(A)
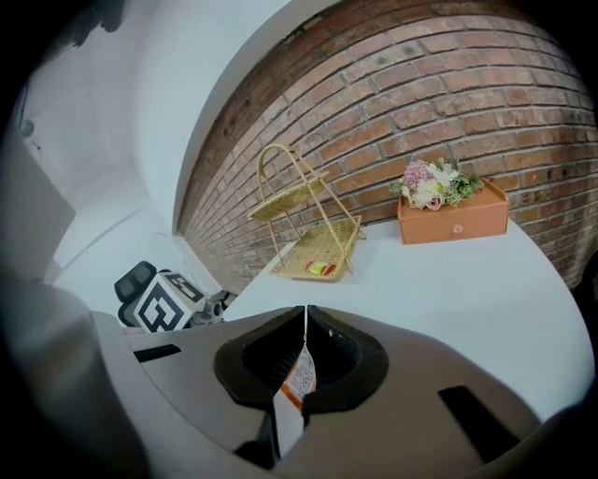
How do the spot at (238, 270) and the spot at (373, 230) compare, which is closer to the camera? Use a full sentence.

Depth-wise, of the spot at (238, 270) and the spot at (373, 230), the nearer is the spot at (373, 230).

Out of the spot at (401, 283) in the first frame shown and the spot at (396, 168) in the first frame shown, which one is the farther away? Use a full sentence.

In terms of distance to the camera, between the spot at (401, 283) in the first frame shown and the spot at (396, 168) in the first frame shown the larger belongs to the spot at (396, 168) in the first frame shown.

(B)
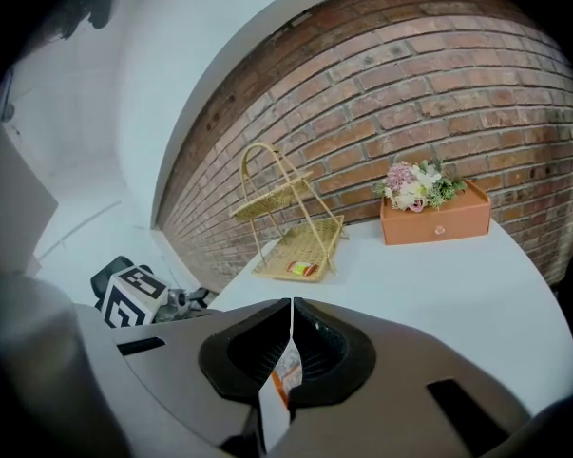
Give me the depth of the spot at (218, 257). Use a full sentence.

The spot at (218, 257) appears at a camera distance of 118.0 centimetres.

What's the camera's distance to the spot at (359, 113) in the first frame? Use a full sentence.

From the lens, the spot at (359, 113) in the first frame is about 29.9 centimetres away.

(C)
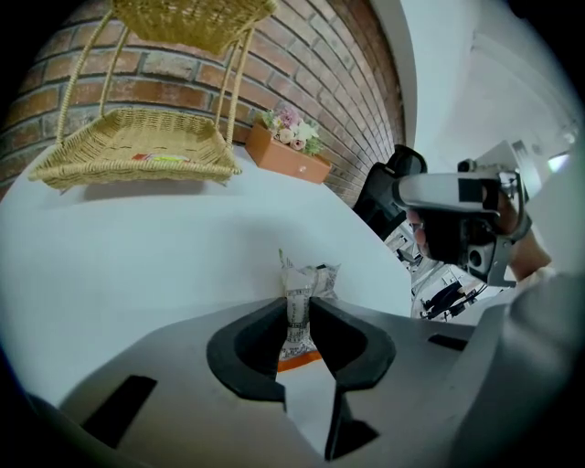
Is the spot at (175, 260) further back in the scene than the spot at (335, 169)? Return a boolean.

false

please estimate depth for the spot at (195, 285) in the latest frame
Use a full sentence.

The camera sees the spot at (195, 285) in the latest frame at a depth of 9.0 centimetres.

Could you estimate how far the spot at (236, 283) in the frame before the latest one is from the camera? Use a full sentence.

The distance from the camera to the spot at (236, 283) in the frame before the latest one is 48.8 centimetres.

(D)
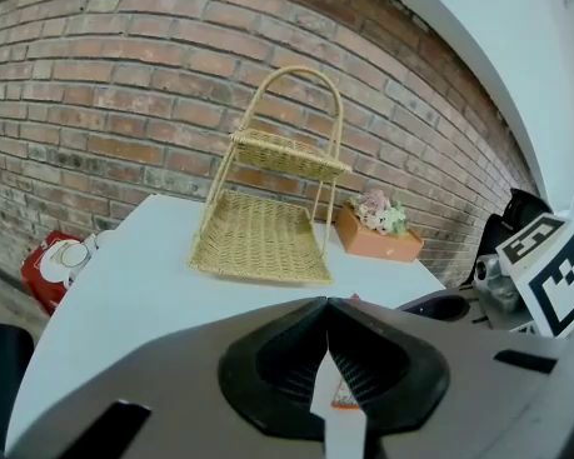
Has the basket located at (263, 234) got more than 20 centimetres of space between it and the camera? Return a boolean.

true

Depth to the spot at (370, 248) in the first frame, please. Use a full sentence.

The distance between the lens and the spot at (370, 248) in the first frame is 35.9 centimetres.

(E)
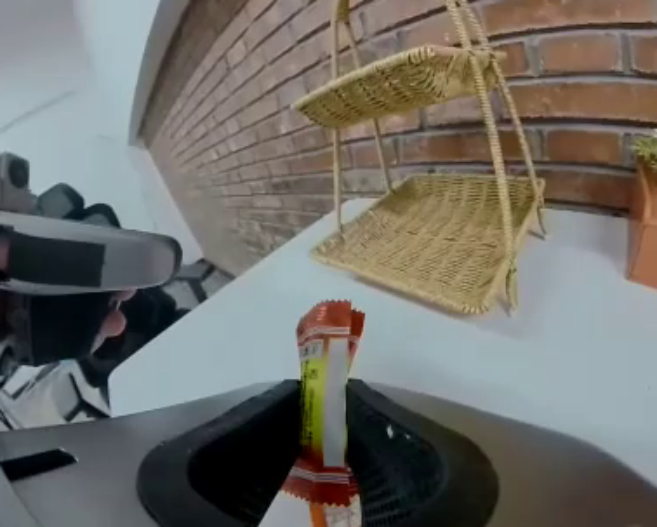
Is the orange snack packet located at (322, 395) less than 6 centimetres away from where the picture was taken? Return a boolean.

false

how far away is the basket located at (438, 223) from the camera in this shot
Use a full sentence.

The camera is separated from the basket located at (438, 223) by 35.1 centimetres.

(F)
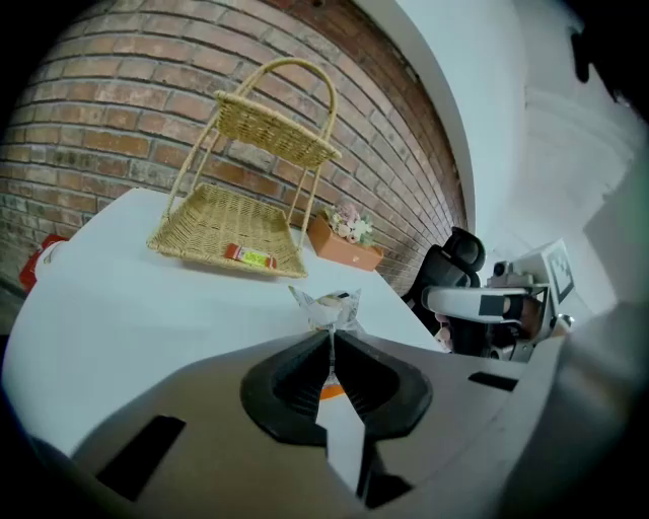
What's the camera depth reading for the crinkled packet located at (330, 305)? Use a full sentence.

Relative to the camera, the crinkled packet located at (330, 305) sits at a depth of 11.5 centimetres.

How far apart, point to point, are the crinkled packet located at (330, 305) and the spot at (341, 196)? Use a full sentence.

The distance of the crinkled packet located at (330, 305) from the spot at (341, 196) is about 46.7 centimetres.

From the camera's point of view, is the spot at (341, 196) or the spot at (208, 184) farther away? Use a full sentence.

Between the spot at (208, 184) and the spot at (341, 196), the more distant from the lens is the spot at (341, 196).

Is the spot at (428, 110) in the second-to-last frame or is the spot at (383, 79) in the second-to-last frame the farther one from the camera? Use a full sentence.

For the spot at (428, 110) in the second-to-last frame versus the spot at (383, 79) in the second-to-last frame, the deeper object is the spot at (428, 110) in the second-to-last frame.

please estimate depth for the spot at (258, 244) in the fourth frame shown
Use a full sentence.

From where the picture was taken, the spot at (258, 244) in the fourth frame shown is about 37.6 centimetres away.

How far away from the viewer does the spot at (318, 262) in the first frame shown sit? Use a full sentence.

The spot at (318, 262) in the first frame shown appears at a camera distance of 35.7 centimetres.

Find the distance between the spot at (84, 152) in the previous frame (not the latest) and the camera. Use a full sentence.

The depth of the spot at (84, 152) in the previous frame (not the latest) is 167.2 centimetres.

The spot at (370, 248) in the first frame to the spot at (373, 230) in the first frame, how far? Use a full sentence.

The spot at (370, 248) in the first frame and the spot at (373, 230) in the first frame sit about 9.2 centimetres from each other.

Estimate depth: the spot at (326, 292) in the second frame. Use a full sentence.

The distance between the lens and the spot at (326, 292) in the second frame is 28.1 centimetres.

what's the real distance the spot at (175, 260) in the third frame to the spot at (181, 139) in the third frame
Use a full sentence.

The real-world distance between the spot at (175, 260) in the third frame and the spot at (181, 139) in the third frame is approximately 24.1 centimetres.

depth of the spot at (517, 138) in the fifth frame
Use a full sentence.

The spot at (517, 138) in the fifth frame sits 30.9 centimetres from the camera.

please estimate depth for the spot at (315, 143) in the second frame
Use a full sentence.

From the lens, the spot at (315, 143) in the second frame is about 39.4 centimetres away.

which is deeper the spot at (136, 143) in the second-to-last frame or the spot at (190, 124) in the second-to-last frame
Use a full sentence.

Of the spot at (136, 143) in the second-to-last frame and the spot at (190, 124) in the second-to-last frame, the one farther from the camera is the spot at (136, 143) in the second-to-last frame.

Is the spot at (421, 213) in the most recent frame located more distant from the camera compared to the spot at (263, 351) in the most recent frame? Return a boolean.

true

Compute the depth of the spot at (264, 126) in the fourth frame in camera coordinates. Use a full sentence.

The distance between the lens and the spot at (264, 126) in the fourth frame is 41.1 centimetres.

